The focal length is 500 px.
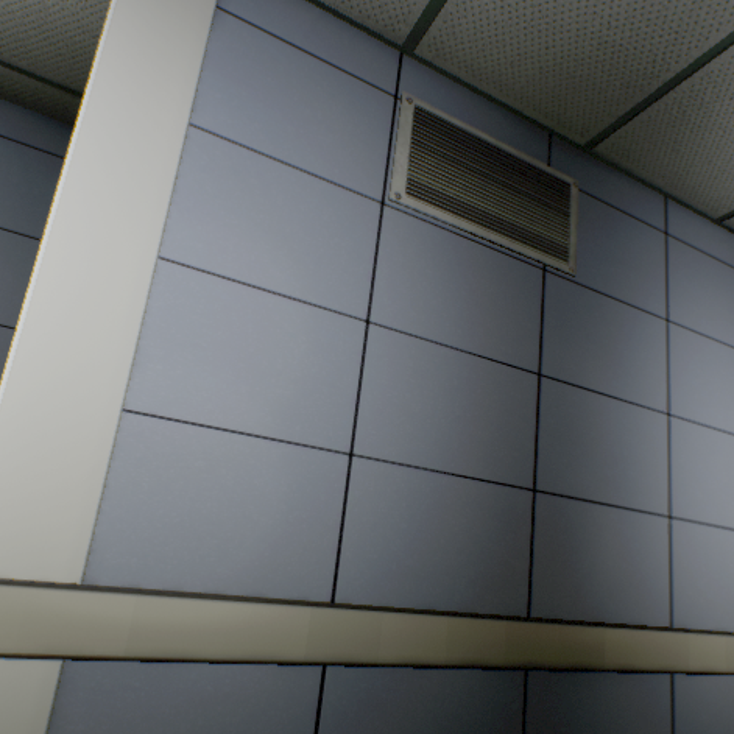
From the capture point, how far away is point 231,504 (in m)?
1.46

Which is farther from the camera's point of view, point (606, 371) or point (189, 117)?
point (606, 371)

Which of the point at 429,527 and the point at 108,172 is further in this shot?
the point at 429,527

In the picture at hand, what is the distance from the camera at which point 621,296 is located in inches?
98.6

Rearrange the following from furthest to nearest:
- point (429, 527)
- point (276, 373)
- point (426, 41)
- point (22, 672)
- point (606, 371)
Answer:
1. point (606, 371)
2. point (426, 41)
3. point (429, 527)
4. point (276, 373)
5. point (22, 672)

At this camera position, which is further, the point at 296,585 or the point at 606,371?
the point at 606,371

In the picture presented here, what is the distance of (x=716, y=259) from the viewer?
2947 millimetres

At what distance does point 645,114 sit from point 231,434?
225 cm

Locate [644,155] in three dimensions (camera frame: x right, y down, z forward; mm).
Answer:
(1318, -993, 2581)

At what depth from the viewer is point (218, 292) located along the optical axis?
5.26 feet

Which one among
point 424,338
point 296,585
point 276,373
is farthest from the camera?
point 424,338

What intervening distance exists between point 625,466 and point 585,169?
56.8 inches

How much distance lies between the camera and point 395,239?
1974mm

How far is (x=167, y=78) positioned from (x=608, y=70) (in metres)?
1.71

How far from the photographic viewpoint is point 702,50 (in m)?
2.08

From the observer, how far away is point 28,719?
1086 mm

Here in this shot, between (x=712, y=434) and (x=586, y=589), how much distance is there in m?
1.18

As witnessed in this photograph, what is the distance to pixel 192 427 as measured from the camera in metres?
1.46

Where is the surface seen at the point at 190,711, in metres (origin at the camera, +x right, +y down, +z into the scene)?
(-0.49, 0.96, 1.27)

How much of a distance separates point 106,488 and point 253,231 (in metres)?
0.94

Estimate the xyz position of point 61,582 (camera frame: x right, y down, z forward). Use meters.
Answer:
(-0.78, 0.55, 1.19)

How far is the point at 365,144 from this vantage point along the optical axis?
2.02 meters

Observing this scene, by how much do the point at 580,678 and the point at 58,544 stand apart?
192 cm
